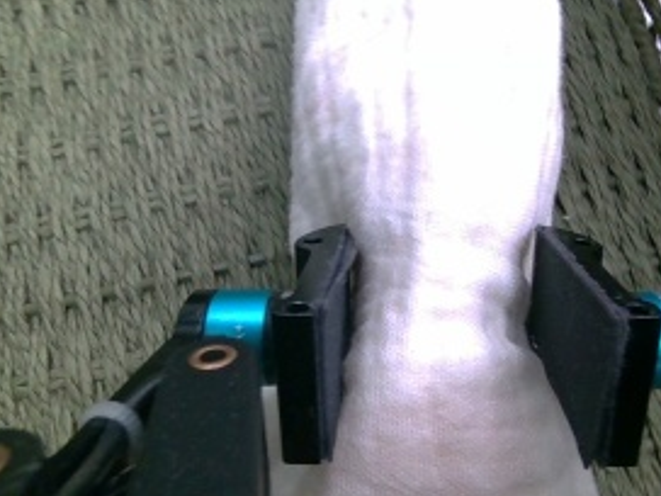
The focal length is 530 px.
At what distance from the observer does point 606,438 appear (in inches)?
2.77

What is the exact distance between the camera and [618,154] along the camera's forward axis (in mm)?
157

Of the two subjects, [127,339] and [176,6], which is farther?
[176,6]

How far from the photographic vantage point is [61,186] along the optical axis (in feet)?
0.540

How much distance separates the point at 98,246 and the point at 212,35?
0.075m

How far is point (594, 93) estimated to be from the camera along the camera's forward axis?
0.163m

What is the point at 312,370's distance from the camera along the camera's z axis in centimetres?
7.4

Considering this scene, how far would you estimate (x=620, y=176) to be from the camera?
15.4 centimetres

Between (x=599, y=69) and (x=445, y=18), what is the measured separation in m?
0.084

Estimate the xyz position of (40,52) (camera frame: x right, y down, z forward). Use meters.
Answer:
(-0.091, -0.062, 0.177)

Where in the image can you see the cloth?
(424, 98)

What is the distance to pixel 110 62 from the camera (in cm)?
17.3

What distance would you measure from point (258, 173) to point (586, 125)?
0.104 m

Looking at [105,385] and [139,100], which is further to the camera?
[139,100]

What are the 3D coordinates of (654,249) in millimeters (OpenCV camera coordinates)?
(98, 0, 148)

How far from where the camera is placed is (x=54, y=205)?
0.532 ft

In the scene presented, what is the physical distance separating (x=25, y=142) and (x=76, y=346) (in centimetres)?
6.6

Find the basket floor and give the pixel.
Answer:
(59, 134)
